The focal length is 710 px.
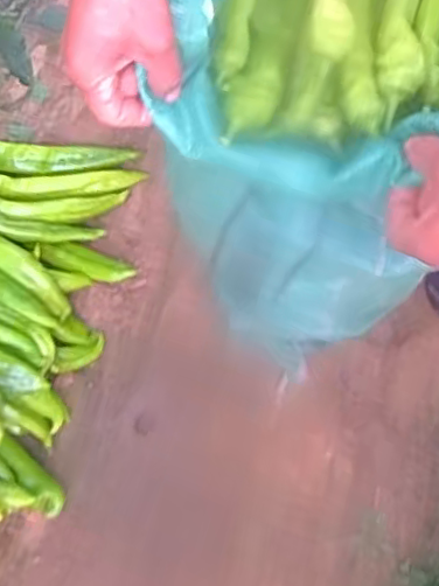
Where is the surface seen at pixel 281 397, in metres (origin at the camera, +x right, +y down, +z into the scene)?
(0.069, 0.112, 0.853)

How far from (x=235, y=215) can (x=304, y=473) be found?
1.091 ft

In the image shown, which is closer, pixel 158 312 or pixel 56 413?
pixel 56 413

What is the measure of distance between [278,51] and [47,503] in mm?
522

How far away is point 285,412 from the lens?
84.9 centimetres

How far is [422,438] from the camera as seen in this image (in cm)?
82.7

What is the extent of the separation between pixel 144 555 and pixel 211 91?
50.0 cm

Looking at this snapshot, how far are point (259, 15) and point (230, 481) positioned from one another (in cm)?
50.5

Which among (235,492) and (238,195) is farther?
(235,492)

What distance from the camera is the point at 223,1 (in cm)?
54.4

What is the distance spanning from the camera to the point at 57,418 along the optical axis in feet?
2.60

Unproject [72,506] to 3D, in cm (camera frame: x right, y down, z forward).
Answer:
(-15.9, 22.0, 81.1)

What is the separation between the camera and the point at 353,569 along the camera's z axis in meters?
0.80

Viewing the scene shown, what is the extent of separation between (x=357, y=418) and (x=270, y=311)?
17.0 centimetres

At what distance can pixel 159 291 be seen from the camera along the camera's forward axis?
87.8cm

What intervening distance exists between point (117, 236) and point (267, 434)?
0.30 metres

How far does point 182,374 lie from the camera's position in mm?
853

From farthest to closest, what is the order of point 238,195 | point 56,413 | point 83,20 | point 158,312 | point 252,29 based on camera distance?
point 158,312
point 56,413
point 238,195
point 252,29
point 83,20

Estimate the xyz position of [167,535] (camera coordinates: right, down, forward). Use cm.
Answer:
(-5.7, 24.6, 80.7)

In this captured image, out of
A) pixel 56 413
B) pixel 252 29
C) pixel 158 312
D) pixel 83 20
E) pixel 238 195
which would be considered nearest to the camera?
pixel 83 20

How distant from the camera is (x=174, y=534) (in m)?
0.81

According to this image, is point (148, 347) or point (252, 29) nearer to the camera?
point (252, 29)

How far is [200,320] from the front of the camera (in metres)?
0.87
